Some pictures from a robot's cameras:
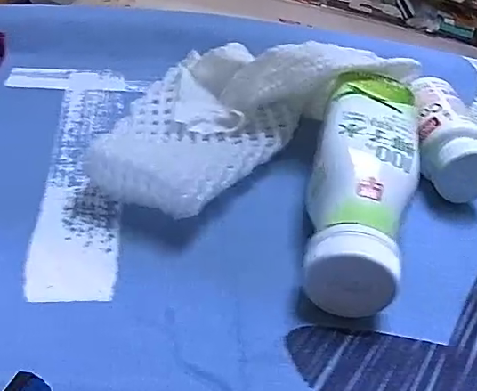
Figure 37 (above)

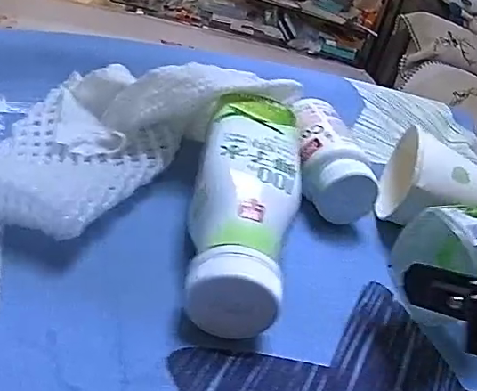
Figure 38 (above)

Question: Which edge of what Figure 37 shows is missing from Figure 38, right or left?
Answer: Left

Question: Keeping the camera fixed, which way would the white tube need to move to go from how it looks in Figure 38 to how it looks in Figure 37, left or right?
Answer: Right

